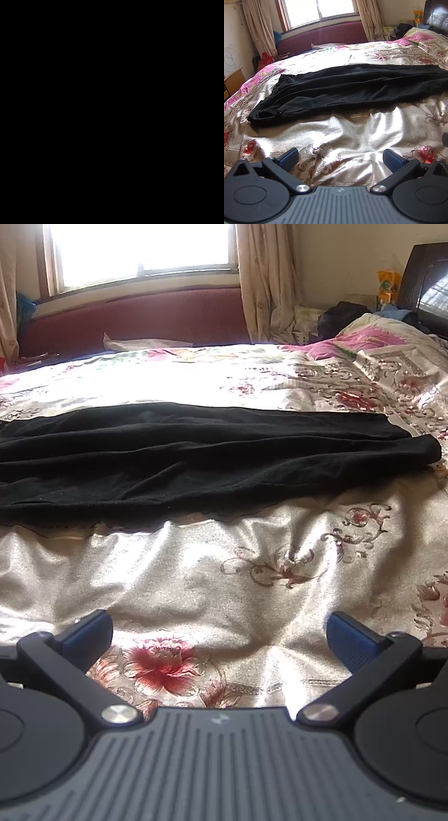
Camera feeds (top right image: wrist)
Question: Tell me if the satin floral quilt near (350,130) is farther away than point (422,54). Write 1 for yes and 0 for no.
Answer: 0

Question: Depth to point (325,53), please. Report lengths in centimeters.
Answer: 108.7 cm.

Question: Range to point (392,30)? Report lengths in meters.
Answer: Around 1.649 m.

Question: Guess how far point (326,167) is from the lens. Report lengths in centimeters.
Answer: About 20.6 cm.

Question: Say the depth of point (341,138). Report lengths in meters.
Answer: 0.258 m or so.

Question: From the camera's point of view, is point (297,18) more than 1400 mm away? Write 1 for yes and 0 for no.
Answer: 1

